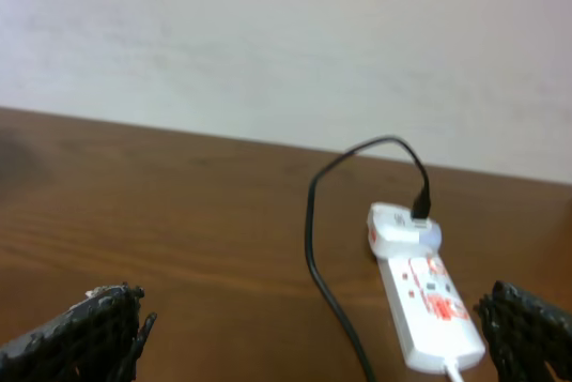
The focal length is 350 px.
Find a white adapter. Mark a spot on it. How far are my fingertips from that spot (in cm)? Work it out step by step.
Where the fingertips would meet: pixel (303, 318), depth ≈ 9.5 cm
White adapter: pixel (442, 346), depth ≈ 26.2 cm
Forward = object depth - fingertip depth = 26.2 - 9.5 = 16.7 cm
Right of the fingertips ≈ 10.5 cm
Down from the fingertips ≈ 8.3 cm
Straight-line distance = √(forward² + right² + down²) = √(16.7² + 10.5² + 8.3²) = 21.4 cm
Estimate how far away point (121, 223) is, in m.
0.38
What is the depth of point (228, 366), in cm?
25.1
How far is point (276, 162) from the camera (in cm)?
55.6
